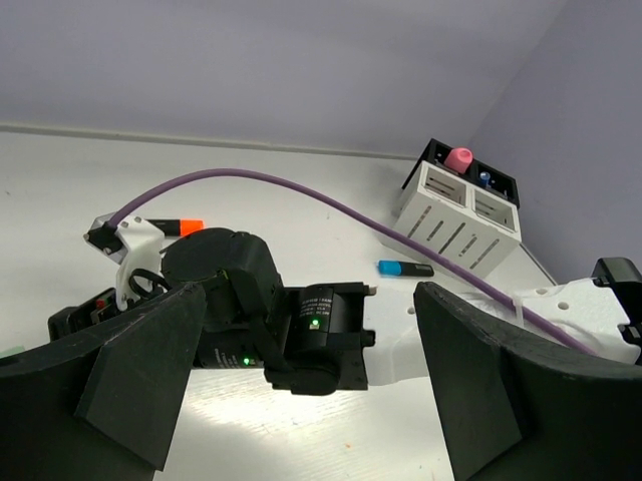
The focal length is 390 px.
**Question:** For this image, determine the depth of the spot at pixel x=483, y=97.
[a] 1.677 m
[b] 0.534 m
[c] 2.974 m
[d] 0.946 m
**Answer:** [d] 0.946 m

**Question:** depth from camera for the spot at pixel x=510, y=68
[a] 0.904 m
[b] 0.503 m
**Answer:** [a] 0.904 m

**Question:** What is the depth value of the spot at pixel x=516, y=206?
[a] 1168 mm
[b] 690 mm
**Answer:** [b] 690 mm

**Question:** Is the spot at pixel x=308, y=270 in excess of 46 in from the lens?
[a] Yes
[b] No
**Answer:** [b] No

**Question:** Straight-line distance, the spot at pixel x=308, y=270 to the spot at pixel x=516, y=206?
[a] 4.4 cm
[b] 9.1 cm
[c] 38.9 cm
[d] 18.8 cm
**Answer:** [c] 38.9 cm

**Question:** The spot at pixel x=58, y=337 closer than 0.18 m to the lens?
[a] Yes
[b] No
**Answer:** [b] No

